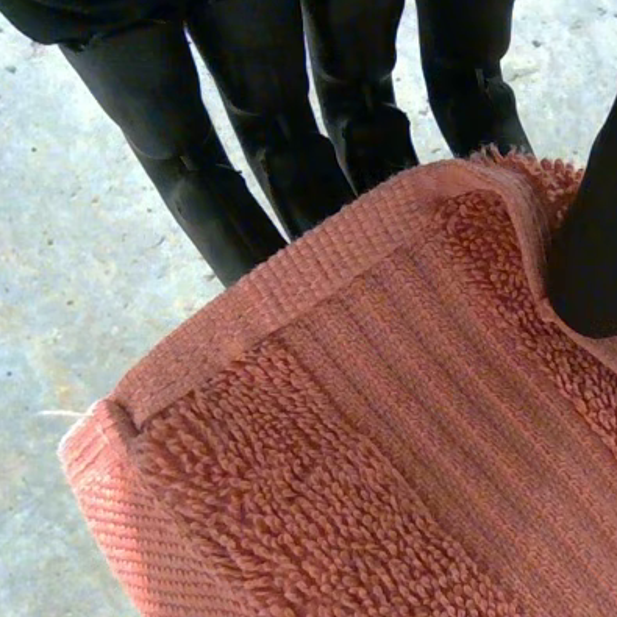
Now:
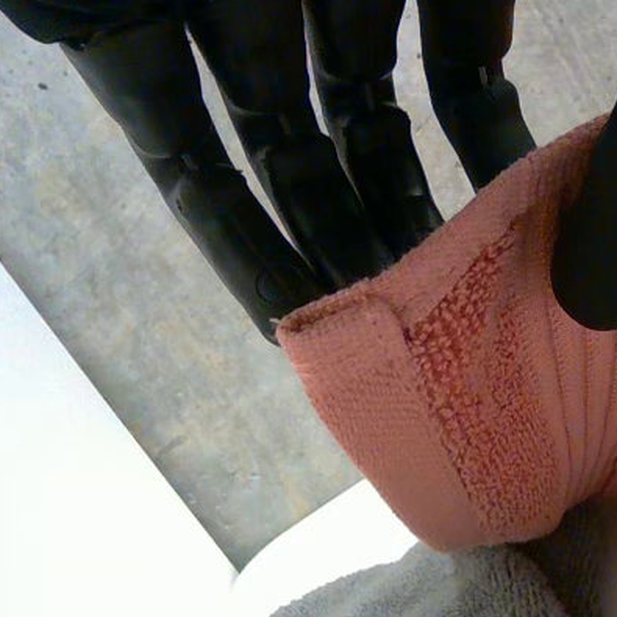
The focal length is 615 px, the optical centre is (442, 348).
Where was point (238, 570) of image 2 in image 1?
out of view
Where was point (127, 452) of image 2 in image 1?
out of view
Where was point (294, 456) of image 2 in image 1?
out of view
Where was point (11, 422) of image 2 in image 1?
out of view
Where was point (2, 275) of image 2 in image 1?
out of view
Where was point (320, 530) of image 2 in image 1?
out of view
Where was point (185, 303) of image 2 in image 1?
out of view
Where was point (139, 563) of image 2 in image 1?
out of view
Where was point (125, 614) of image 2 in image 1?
out of view
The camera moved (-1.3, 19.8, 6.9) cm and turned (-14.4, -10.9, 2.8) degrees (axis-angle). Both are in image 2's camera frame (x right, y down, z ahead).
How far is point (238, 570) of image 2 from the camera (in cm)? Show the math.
In image 1: out of view, so can't triangulate
Depth by eye ~ 61.6 cm
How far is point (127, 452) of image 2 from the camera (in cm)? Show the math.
In image 1: out of view, so can't triangulate
Depth by eye ~ 56.2 cm
